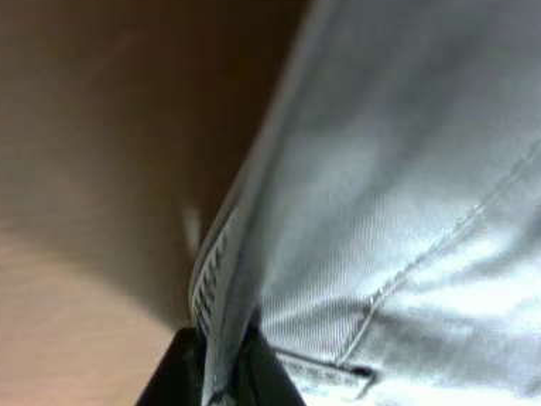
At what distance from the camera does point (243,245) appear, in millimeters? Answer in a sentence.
The z-distance from the camera to point (243,245) is 80 mm.
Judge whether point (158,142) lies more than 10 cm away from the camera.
No
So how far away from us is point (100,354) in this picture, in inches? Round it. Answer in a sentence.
The distance from the camera to point (100,354) is 4 in.
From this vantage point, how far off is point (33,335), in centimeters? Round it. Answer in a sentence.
In this image, the depth of point (33,335) is roughly 9 cm.
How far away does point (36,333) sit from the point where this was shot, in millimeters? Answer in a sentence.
The range from the camera to point (36,333) is 94 mm.
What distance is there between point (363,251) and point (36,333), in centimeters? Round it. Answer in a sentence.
The direct distance between point (363,251) and point (36,333) works out to 7 cm.
